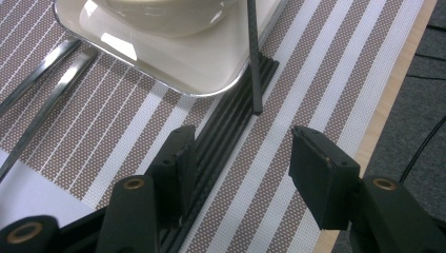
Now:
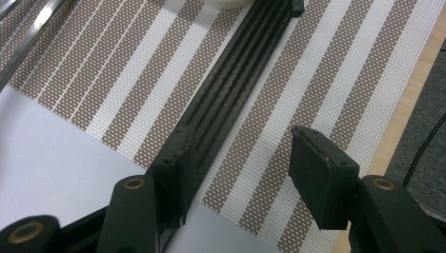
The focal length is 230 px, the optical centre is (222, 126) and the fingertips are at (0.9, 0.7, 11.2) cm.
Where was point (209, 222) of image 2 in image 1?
out of view
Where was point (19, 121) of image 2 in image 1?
[24, 192]
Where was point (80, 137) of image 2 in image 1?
[76, 206]
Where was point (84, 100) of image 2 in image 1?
[81, 173]
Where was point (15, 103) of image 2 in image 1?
[21, 175]
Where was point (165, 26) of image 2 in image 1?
[152, 109]
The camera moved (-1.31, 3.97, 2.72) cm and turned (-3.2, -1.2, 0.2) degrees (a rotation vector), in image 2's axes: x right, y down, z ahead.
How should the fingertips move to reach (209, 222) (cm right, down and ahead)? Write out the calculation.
Match in image 1: out of view, so can't triangulate
Depth by eye ≈ 12.3 cm
Right of the camera = (x - centre x) · depth / focal length = (209 - 222) · 12.3 / 230 = -0.7 cm
Down from the camera = (y - centre y) · depth / focal length = (222 - 126) · 12.3 / 230 = 5.1 cm
From the fingertips = (right, down, depth) - fingertips = (-0.7, 5.1, 12.3) - (0.9, 0.7, 11.2) = (-1.6, 4.4, 1.1) cm
Between the fingers? no
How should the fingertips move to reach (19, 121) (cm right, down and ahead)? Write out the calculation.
Match in image 1: (24, 192)
Lens distortion: small
Without the rotation = (24, 192) rotated by (3.2, 1.2, -0.2) degrees = (35, 178)
Shift in y = 178 - 121 = 57 px
Pixels from centre = 178 - 126 = 52 px
Depth = (focal length · move down - pixels from centre · move ahead) / shift = (230 · 3.97 - 52 · 2.72) / 57 = (913.1 - 141.44) / 57 = 771.66 / 57 = 13.5 cm
Right of the camera ≈ -12.1 cm
Down from the camera ≈ -0.3 cm
From the fingertips = (right, down, depth) - fingertips = (-12.1, -0.3, 13.5) - (0.9, 0.7, 11.2) = (-13.0, -1.0, 2.3) cm
Between the fingers? no
